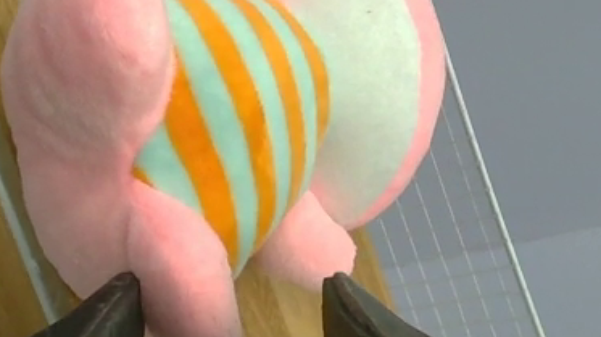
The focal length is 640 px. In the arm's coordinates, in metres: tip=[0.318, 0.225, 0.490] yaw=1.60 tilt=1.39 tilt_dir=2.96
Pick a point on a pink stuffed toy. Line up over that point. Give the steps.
Pink stuffed toy: at (221, 113)
Spot straight below the gripper: (228, 279)
Offset right in the picture ~ -0.010 m
Offset up in the picture ~ 0.038 m
Picture right, in the arm's axes = (cos(yaw), sin(yaw)) = (cos(1.60), sin(1.60)) = (-0.029, 1.000)
Picture up, in the arm's axes = (-sin(yaw), cos(yaw)) = (-1.000, -0.029)
Move = offset right * picture right + offset up * picture up = -0.010 * (-0.029, 1.000) + 0.038 * (-1.000, -0.029) = (-0.038, -0.011) m
Goal = tip + move = (0.318, 0.225) + (-0.038, -0.011) = (0.280, 0.214) m
Length of the move = sqrt((-0.038)**2 + (-0.011)**2) = 0.040 m
Already lined up (within 0.02 m)? 0.040 >= 0.02, so no
